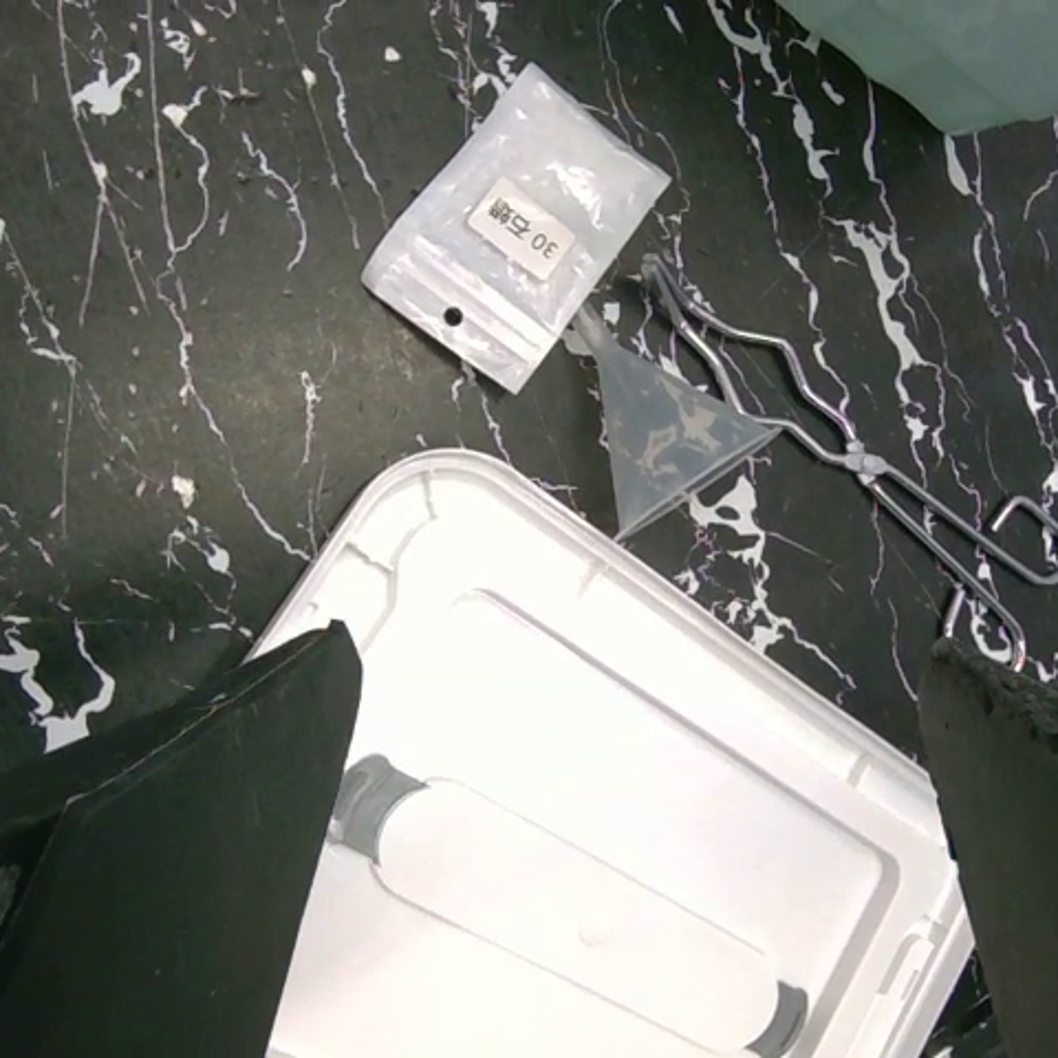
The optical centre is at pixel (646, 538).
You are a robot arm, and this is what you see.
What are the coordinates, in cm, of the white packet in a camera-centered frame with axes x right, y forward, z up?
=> (-4.6, 29.6, 8.9)
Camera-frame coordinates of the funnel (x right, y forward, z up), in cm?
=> (1.2, 33.3, 3.4)
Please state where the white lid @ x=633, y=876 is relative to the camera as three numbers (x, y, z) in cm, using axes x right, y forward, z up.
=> (-0.4, 32.9, -11.7)
